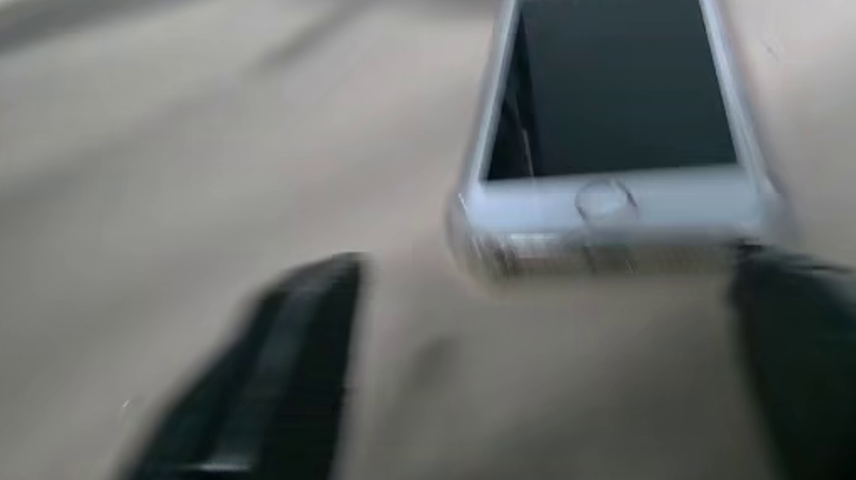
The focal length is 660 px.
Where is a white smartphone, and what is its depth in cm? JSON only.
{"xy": [549, 202], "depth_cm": 12.4}
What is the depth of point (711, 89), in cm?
14.0
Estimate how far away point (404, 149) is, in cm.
14.9
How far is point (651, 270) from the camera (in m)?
0.11
